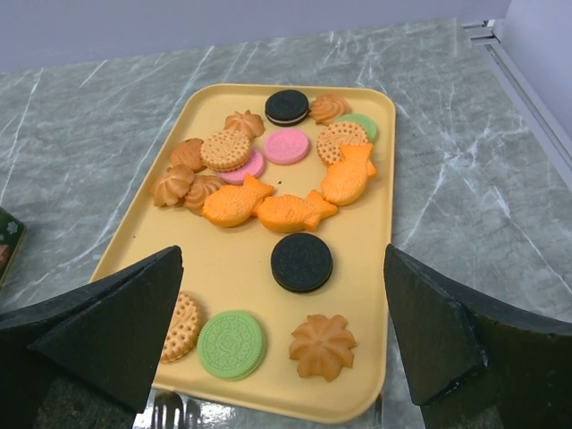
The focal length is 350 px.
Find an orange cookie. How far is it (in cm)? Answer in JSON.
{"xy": [346, 133], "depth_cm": 32.1}
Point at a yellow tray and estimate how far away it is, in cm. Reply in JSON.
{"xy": [225, 261], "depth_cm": 27.7}
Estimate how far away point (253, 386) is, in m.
0.221
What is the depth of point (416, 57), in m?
0.414
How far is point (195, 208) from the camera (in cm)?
30.2
